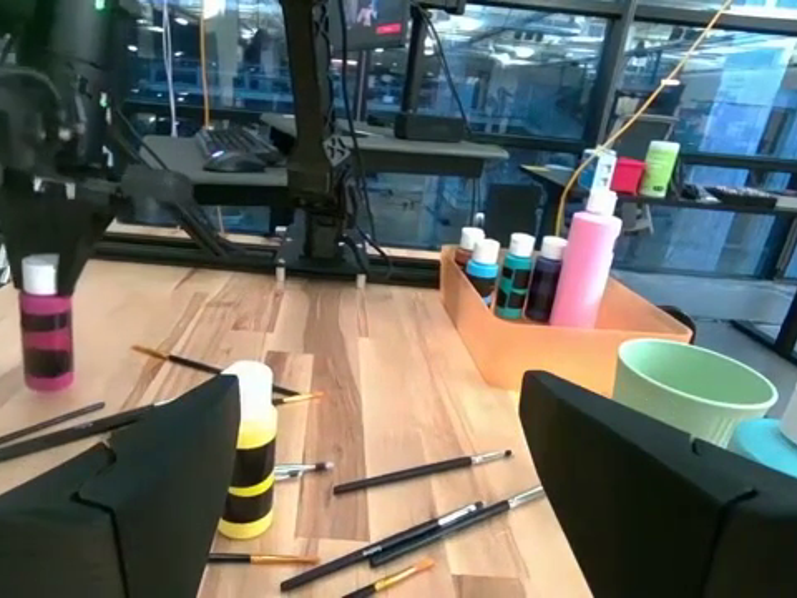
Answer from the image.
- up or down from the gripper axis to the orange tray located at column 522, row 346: down
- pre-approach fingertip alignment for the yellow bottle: left 6.2 cm and down 16.5 cm
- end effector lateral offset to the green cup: right 22.4 cm
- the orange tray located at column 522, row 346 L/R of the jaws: right
